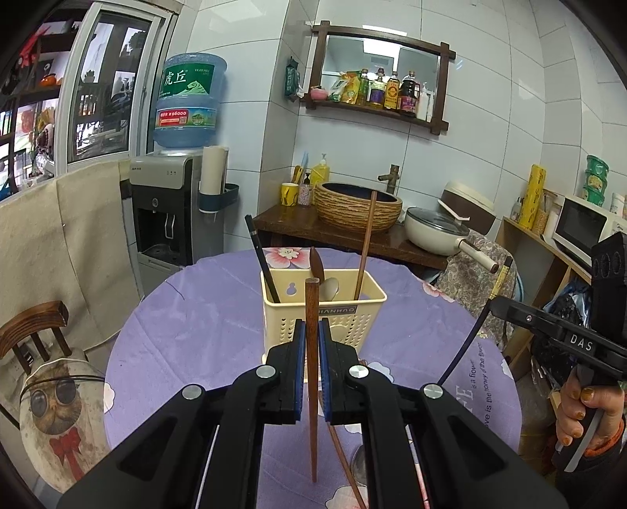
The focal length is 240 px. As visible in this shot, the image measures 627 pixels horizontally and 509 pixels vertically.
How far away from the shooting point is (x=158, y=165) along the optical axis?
0.655 metres

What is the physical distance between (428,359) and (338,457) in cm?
24.4

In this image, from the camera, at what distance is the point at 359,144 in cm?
112.4

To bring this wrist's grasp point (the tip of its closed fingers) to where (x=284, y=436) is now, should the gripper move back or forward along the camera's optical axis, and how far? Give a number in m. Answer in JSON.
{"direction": "forward", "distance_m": 0.108}

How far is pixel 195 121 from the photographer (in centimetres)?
66.3

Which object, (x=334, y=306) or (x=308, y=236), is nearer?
(x=334, y=306)

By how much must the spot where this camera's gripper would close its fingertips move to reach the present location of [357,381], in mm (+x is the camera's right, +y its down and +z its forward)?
(15, 4, -58)

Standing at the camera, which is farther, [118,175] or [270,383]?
[118,175]

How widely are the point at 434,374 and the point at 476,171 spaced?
119.4 cm

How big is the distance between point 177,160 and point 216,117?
0.280 meters

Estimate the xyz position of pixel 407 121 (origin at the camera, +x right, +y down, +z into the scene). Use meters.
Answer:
(0.483, -0.725, 1.005)

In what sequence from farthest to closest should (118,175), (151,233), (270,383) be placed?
1. (151,233)
2. (118,175)
3. (270,383)

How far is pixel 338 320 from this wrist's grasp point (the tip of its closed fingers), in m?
0.143

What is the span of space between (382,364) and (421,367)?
7.2 centimetres

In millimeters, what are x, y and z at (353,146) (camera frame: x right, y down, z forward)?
(208, -612, 1135)

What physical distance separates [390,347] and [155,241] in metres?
0.977

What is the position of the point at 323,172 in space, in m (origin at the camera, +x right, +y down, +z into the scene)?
(0.054, -0.466, 1.164)

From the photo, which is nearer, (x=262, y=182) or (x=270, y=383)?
(x=270, y=383)

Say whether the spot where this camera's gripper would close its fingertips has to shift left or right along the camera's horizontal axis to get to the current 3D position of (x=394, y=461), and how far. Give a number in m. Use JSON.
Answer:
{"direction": "right", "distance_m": 0.019}

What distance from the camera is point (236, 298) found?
18.14 inches

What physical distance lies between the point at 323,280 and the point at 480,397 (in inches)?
13.67

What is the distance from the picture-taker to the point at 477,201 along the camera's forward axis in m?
0.903

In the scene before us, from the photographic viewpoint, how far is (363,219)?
87.0 centimetres

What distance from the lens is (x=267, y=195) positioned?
102.9 cm

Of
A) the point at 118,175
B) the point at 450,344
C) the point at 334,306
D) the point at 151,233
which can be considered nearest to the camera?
the point at 334,306

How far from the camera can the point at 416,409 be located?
0.203 feet

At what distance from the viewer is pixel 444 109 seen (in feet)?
3.056
